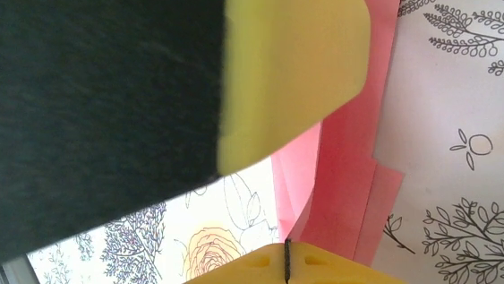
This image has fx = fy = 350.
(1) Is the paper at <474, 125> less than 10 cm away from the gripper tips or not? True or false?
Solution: true
